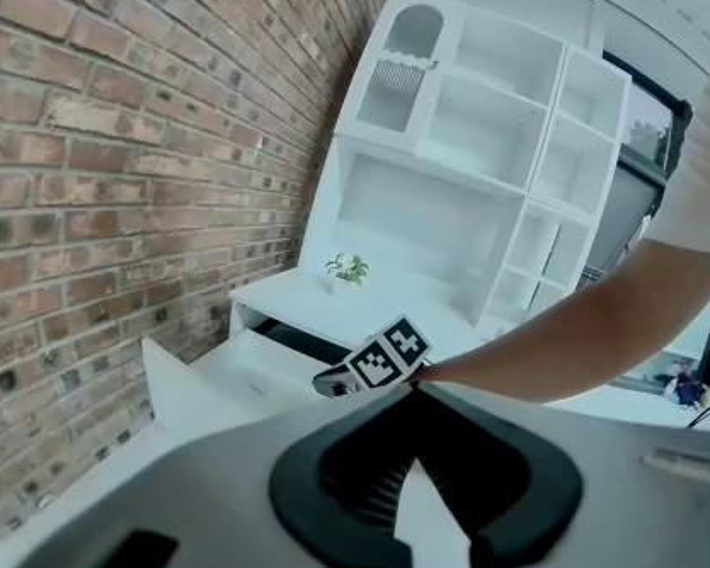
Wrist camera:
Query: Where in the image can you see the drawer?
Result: <222, 376>
